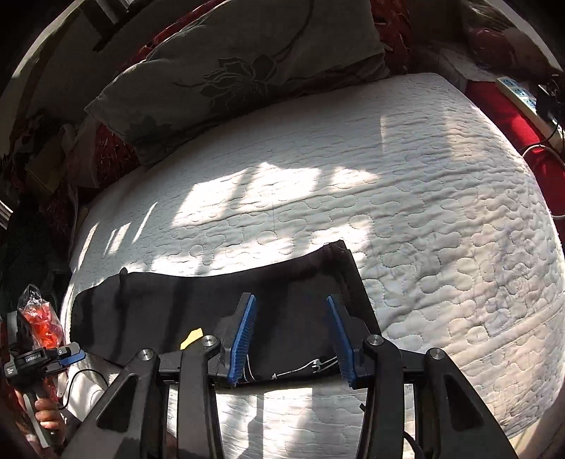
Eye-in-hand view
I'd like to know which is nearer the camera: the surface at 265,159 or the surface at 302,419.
The surface at 302,419
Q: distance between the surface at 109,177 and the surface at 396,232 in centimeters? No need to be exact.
86 cm
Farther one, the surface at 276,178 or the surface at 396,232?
The surface at 276,178
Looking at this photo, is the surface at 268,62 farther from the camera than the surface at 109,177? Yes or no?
No
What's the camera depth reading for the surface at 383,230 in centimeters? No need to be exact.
18 cm
